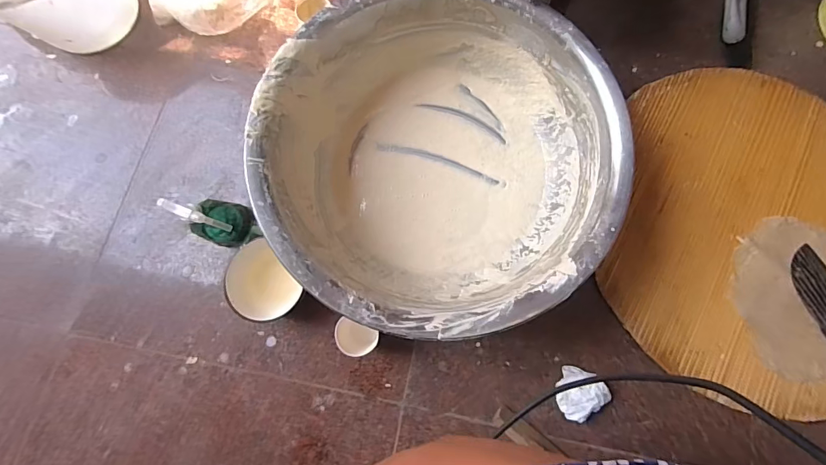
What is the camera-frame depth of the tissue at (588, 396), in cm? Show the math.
Opposite edges: (578, 367), (578, 423)
Real span parallel to the image plane ≈ 10.0 cm
Span in the image = 423 - 367 = 56 px
Focal length ≈ 400 px
Distance from the camera = focal length · real span / span in the image = 400 · 10.0 / 56 = 71.4 cm
